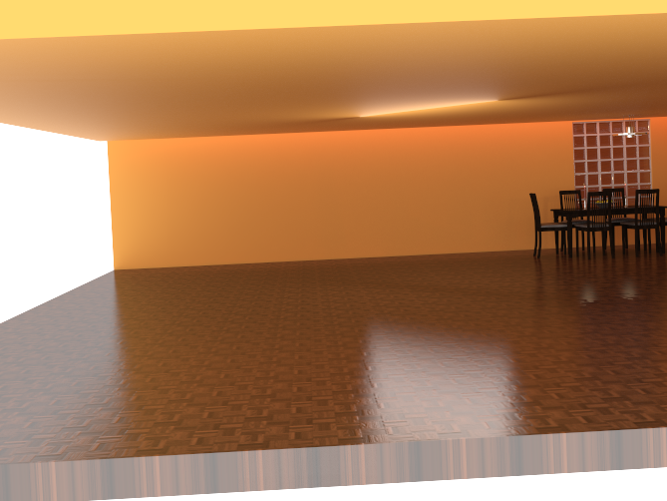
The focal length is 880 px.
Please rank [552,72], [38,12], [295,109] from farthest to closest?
[295,109]
[552,72]
[38,12]

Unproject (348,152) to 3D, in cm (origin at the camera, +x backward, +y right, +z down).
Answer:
(-1195, 20, -133)

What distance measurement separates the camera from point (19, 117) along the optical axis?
7.21 meters

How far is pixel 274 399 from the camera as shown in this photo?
4499mm

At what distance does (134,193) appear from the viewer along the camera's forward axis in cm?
1190

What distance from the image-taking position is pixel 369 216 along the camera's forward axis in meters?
12.0

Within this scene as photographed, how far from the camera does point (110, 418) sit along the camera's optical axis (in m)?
4.28

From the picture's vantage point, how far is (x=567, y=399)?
13.9 ft

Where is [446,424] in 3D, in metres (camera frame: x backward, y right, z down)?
(-3.91, 0.49, 0.76)

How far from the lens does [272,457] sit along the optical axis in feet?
12.1

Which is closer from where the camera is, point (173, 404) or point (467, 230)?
point (173, 404)

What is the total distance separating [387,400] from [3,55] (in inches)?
94.8

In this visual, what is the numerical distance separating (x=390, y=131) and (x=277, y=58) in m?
7.63

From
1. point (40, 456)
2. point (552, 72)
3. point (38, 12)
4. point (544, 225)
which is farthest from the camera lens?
point (544, 225)

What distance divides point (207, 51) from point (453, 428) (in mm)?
2028

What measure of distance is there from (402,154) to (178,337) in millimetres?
6215

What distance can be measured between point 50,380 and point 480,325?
116 inches

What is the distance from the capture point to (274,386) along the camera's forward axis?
4.78 metres

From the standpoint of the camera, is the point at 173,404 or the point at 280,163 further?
the point at 280,163

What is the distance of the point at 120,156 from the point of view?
1186cm

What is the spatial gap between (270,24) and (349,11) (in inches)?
12.7

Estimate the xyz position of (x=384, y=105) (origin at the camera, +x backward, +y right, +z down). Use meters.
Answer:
(-7.66, 0.44, -1.27)
